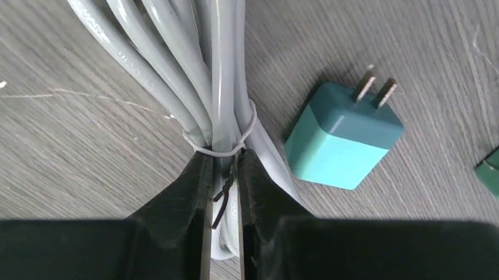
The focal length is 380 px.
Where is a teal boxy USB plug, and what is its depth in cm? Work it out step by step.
Position in the image: (347, 131)
Edge pixels: (310, 102), (383, 157)
Size in pixels = √((383 − 310)² + (157 − 102)²) = 91 px
Real size ≈ 4.5 cm
Depth = focal length × real size ÷ size in pixels = 380 × 4.5 ÷ 91 = 18.8 cm
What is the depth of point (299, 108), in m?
0.20
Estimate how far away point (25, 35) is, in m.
0.15
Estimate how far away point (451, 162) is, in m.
0.24
